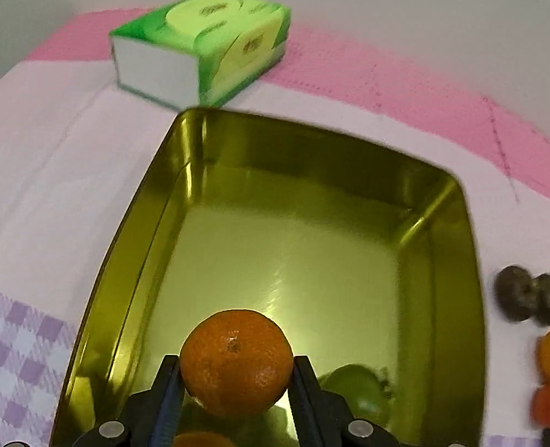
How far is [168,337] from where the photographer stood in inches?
6.20

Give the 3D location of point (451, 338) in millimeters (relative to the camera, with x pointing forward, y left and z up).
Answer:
(161, -100, -59)

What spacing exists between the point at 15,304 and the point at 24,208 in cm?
7.2

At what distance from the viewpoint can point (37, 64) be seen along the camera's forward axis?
28.9cm

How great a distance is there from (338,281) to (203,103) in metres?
0.160

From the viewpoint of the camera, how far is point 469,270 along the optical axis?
16.2cm

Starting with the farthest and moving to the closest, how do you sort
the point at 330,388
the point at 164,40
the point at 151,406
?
the point at 164,40, the point at 330,388, the point at 151,406

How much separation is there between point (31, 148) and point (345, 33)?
0.363 meters

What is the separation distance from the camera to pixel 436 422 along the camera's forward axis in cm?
14.4

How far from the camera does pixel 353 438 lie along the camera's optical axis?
0.224 ft

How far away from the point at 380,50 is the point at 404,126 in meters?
0.152

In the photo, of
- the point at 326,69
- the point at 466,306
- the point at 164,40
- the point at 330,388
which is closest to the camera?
the point at 330,388

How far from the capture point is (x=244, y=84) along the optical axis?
0.904 ft

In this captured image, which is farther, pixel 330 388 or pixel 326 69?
pixel 326 69

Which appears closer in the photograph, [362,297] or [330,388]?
[330,388]

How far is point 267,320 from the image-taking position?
11.5cm

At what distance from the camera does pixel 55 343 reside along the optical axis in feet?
0.469

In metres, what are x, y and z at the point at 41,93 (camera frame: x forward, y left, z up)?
(0.258, 0.221, 0.140)

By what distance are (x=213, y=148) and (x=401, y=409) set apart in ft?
0.625

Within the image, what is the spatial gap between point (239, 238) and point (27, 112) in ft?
0.796

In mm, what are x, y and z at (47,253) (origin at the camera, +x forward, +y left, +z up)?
(171, 136, -13)

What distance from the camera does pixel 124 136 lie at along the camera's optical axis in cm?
23.1

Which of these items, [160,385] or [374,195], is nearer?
[160,385]
